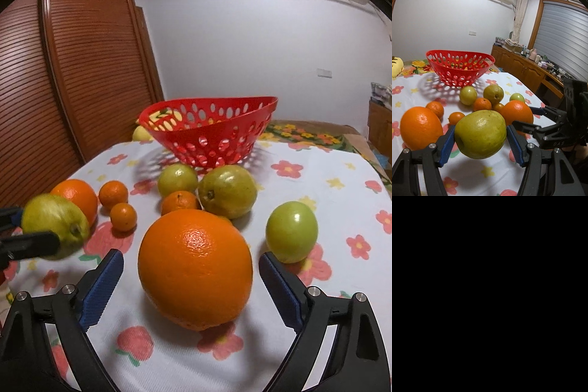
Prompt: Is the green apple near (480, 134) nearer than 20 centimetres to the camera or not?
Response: yes

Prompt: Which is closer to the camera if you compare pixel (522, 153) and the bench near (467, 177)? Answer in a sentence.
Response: In this photo, of pixel (522, 153) and the bench near (467, 177), the one closer to the camera is pixel (522, 153).

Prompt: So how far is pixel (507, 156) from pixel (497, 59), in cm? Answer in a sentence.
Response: A straight line from pixel (507, 156) to pixel (497, 59) would be 224.0 centimetres long.

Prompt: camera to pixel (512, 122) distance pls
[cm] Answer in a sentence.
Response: In this image, the depth of pixel (512, 122) is roughly 16.9 centimetres.

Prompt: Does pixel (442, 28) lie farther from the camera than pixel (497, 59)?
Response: no

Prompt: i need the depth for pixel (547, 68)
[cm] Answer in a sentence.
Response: The distance between the lens and pixel (547, 68) is 141.8 centimetres.

